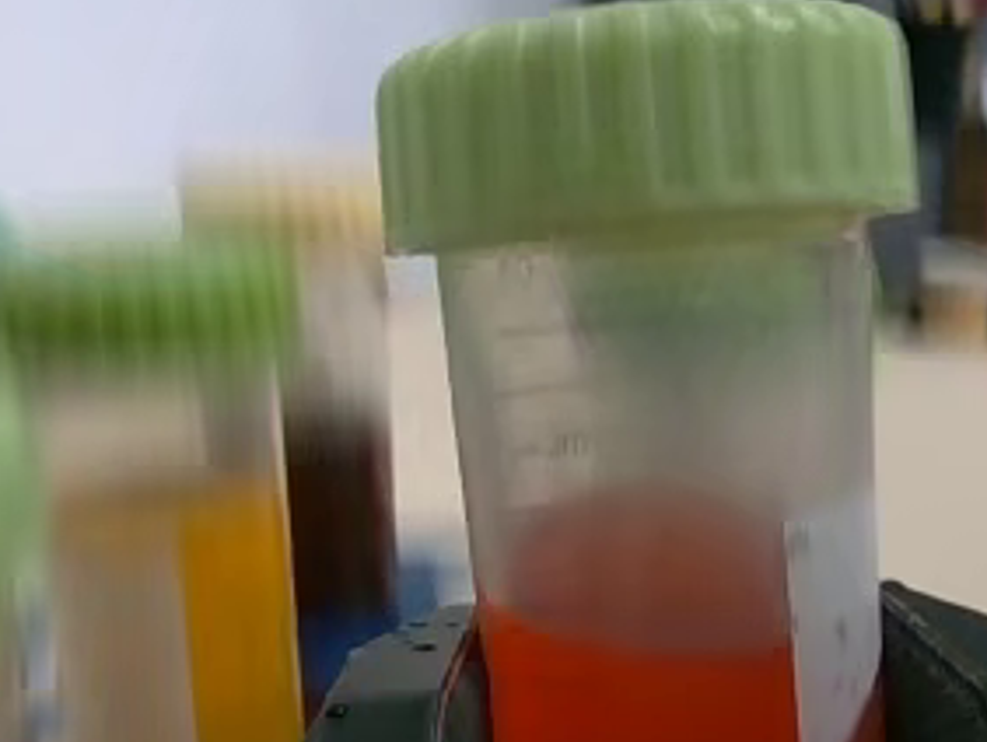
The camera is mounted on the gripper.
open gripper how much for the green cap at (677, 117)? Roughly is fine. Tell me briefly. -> Measured across, the green cap at (677, 117) comes to 12 millimeters.
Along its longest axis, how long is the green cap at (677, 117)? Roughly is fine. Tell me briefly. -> End to end, the green cap at (677, 117) spans about 31 millimeters.
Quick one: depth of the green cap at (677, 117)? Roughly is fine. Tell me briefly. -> The range from the camera to the green cap at (677, 117) is 72 millimeters.
